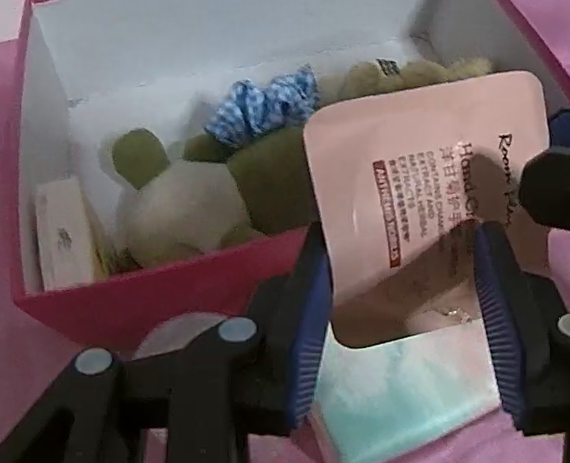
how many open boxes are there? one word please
one

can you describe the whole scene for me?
a black gripper is holding a flat pink packet with printed text beside an open box that's pink outside and white inside. in the box there's a green and cream plush toy, a blue and white checked fabric piece, something tan and fuzzy, and a small pale box. a pastel teal and white packet lies on the pink surface in front.

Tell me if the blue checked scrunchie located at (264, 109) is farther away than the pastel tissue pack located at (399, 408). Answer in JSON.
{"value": true}

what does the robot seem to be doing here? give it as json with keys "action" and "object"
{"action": "holding an item next to an open box, maybe putting it in or taking it out", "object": "flat pink packet with printed text"}

